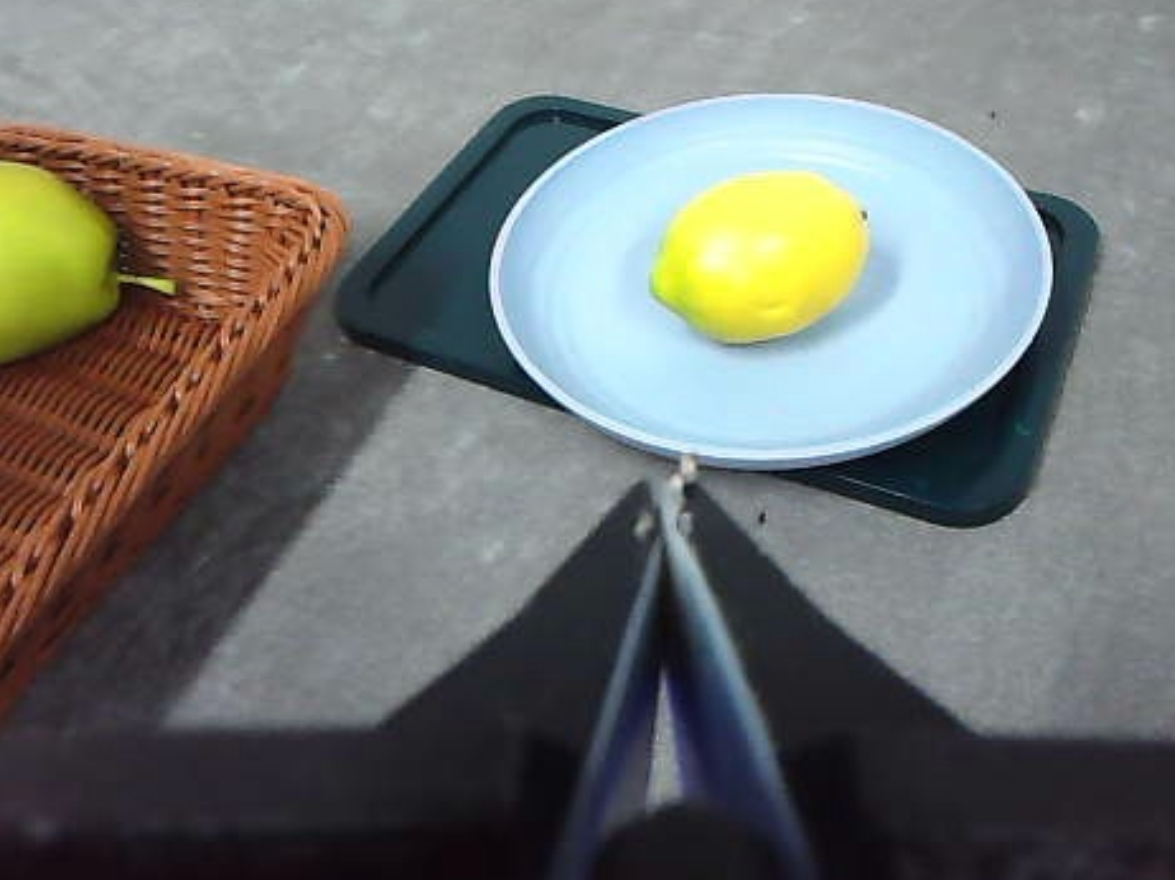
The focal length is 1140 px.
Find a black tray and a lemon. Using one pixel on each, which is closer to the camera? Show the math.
Black tray: pixel (423, 268), depth: about 46.0 cm
Lemon: pixel (759, 258), depth: about 37.1 cm
Comparison: 37.1 < 46.0
Closer: lemon
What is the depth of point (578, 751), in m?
0.075
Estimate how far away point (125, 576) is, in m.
0.369
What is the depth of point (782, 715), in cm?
8.1
